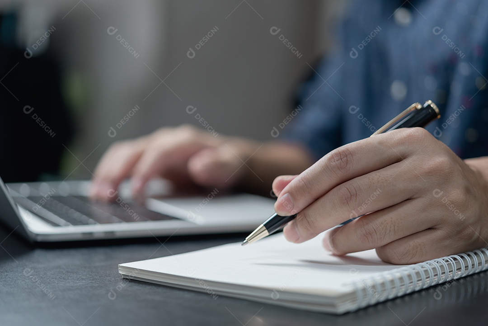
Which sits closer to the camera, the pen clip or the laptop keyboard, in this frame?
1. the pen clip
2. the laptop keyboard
1
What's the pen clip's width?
3 mm
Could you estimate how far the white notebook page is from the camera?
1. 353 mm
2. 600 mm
1
